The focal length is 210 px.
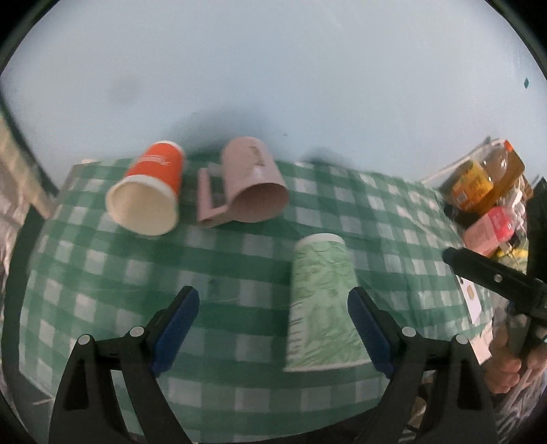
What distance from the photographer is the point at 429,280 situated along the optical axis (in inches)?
11.08

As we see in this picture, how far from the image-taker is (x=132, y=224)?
0.704 ft

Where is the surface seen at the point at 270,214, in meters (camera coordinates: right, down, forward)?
(-0.001, -0.021, 0.268)

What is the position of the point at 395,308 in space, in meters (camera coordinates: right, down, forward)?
(0.173, 0.109, 0.245)

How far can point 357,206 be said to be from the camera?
0.327 metres

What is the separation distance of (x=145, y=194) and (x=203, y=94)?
0.156 meters

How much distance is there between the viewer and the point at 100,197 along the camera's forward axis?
235 mm

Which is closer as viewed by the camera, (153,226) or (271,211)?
(153,226)

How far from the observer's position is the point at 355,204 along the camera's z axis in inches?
12.92

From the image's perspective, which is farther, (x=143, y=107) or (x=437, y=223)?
(x=437, y=223)

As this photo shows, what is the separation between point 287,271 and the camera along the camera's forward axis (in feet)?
0.802

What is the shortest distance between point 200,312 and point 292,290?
0.325 ft

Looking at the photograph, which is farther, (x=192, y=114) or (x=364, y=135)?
(x=364, y=135)

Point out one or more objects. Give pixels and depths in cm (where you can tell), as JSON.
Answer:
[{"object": "orange paper cup", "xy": [150, 205], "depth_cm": 20.7}, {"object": "green checked tablecloth", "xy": [102, 273], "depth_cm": 18.9}, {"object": "pink mug", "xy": [249, 188]}, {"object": "green leaf-print paper cup", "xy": [321, 307], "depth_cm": 16.3}, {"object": "pale blue wall", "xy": [273, 85], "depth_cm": 23.2}]

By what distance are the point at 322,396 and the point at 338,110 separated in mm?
380

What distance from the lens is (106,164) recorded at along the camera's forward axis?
0.267 meters

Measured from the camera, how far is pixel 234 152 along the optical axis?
24.3cm

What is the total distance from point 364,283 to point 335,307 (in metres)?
0.122
